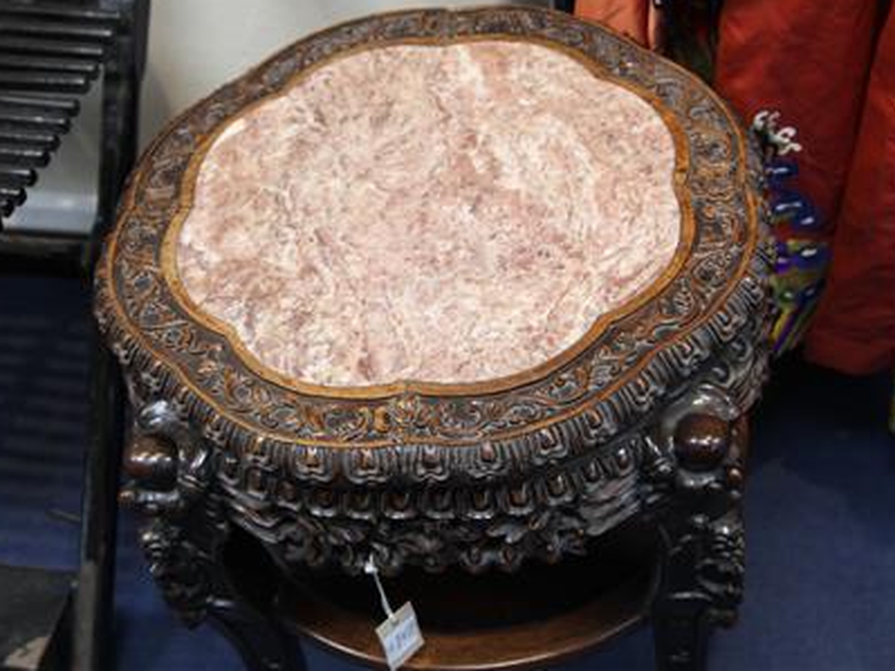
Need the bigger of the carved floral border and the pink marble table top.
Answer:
The carved floral border.
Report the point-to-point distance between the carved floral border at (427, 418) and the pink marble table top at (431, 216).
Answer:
0.16 m.
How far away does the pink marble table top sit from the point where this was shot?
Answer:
1.37 m.
